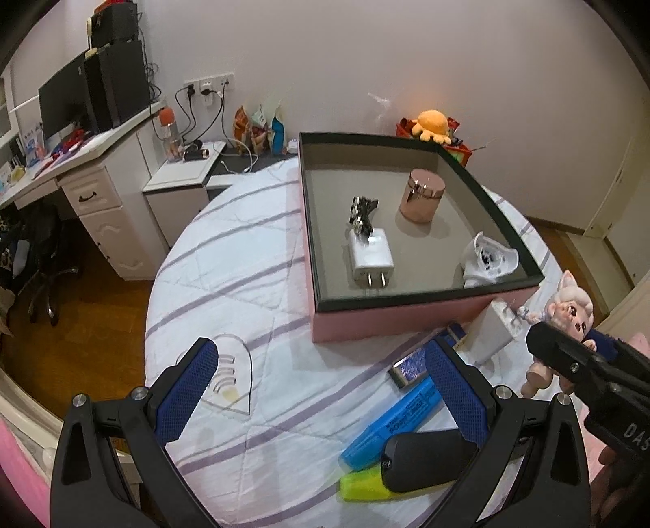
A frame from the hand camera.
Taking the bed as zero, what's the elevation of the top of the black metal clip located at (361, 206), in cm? about 3.5 cm
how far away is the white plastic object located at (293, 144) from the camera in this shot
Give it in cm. about 105.9 cm
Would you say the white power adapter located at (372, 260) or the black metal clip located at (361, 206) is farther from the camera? the black metal clip
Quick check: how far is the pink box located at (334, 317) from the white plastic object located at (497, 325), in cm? about 14.2 cm
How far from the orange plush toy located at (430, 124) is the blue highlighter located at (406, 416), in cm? about 111.8 cm
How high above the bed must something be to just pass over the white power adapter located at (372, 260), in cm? about 2.4 cm
